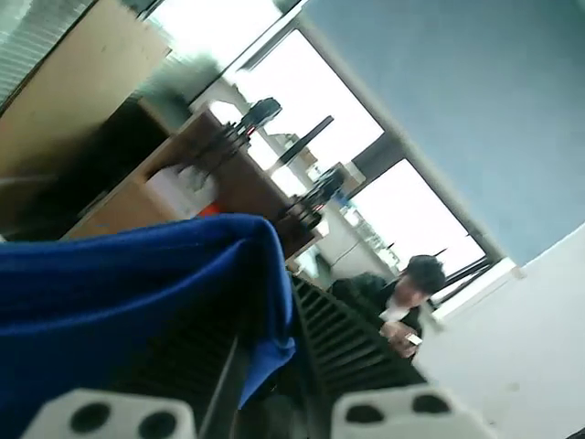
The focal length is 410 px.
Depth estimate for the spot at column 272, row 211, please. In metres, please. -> The depth is 1.774 metres.
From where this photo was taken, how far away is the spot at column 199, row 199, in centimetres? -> The camera is 171.9 centimetres from the spot at column 199, row 199.
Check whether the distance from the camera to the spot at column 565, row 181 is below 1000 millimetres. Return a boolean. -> False
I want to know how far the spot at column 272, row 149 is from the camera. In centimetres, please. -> The spot at column 272, row 149 sits about 247.0 centimetres away.
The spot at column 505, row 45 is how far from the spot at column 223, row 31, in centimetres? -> Around 145.0 centimetres.
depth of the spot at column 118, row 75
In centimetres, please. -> Depth: 148.9 centimetres.
